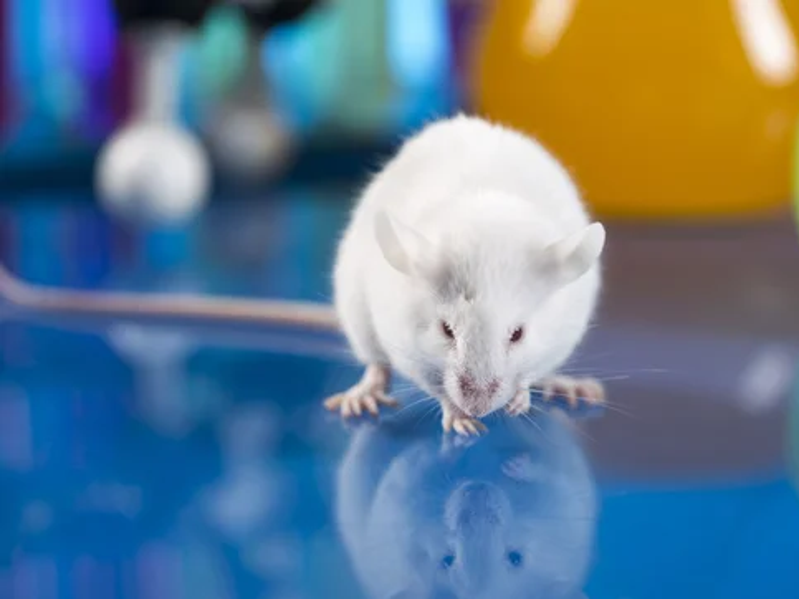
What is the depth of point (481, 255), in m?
0.396
